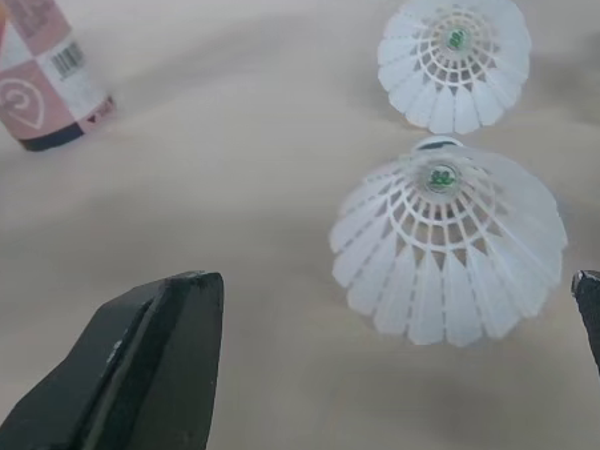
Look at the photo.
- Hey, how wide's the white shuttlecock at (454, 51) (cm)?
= 6.6
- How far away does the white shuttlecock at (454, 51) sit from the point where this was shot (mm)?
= 234
